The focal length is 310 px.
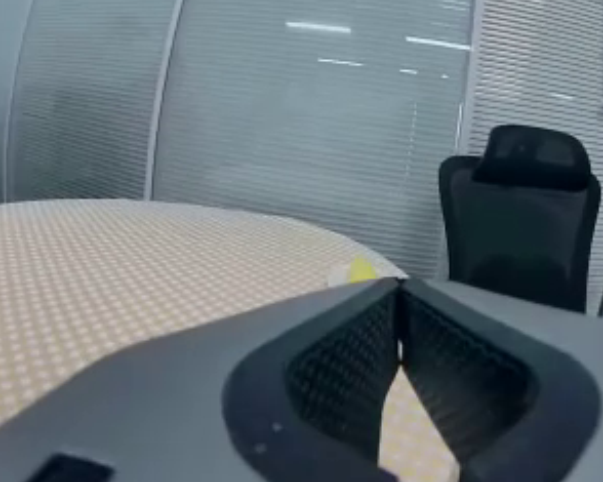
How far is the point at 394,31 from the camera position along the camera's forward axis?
78.6cm

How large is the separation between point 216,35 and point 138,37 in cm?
36.0

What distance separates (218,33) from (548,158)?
115.1 cm

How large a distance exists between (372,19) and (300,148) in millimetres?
491

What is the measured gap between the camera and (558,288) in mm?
727

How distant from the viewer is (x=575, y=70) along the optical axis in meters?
0.66

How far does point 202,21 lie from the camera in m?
0.94

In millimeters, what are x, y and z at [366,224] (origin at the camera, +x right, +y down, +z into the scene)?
(205, -48, 1005)

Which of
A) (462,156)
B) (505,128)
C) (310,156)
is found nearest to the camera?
(505,128)

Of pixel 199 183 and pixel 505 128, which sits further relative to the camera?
pixel 199 183

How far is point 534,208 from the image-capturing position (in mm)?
708

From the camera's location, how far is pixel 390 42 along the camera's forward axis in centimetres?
80.1

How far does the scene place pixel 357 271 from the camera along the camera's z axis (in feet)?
1.89

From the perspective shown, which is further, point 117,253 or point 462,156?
point 462,156

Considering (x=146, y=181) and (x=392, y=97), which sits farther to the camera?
(x=146, y=181)

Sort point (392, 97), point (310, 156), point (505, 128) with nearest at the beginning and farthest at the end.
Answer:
point (505, 128) → point (392, 97) → point (310, 156)

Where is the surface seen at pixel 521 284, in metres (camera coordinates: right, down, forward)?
(0.593, 0.161, 0.755)

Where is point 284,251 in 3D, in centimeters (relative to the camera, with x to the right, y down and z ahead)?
(-3.9, 2.3, 72.5)

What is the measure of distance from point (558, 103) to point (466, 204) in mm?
515

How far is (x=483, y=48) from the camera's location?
2.380ft

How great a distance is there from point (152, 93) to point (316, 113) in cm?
64.1

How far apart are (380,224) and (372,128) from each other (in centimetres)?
31.5

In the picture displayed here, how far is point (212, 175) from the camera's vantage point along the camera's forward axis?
1.09m
